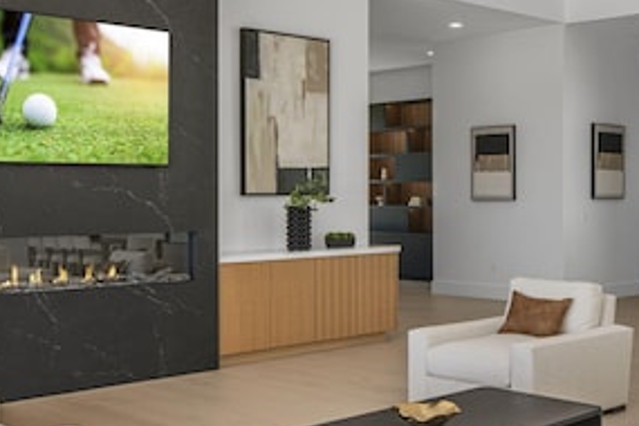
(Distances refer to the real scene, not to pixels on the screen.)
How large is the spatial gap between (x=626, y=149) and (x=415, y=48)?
2.93 meters

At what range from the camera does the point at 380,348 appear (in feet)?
25.7

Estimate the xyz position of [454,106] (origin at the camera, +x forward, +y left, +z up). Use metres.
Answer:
(11.76, -1.60, 1.26)

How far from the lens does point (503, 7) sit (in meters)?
9.91

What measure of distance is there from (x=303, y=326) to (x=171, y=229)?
1367mm

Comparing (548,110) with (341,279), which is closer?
(341,279)

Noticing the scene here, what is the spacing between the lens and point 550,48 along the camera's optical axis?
10637 millimetres

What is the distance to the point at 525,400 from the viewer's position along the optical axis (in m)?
4.08

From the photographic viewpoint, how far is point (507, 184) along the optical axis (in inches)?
436

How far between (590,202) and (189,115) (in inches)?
220

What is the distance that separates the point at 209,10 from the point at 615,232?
6155mm

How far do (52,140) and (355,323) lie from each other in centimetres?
280

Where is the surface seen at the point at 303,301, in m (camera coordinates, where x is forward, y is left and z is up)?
(7.60, 0.11, -0.67)

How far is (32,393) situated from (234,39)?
300cm

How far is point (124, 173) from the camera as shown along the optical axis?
21.8ft

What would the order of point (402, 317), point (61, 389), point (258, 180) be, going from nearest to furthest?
1. point (61, 389)
2. point (258, 180)
3. point (402, 317)

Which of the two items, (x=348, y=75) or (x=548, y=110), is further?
(x=548, y=110)

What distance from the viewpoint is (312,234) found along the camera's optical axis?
824 centimetres

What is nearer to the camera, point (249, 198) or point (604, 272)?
point (249, 198)

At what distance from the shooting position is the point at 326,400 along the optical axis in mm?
5913

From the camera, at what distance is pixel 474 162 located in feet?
37.7

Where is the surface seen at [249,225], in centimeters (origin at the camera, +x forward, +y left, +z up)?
(776, 52, -10)

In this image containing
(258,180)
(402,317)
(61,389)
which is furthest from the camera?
(402,317)
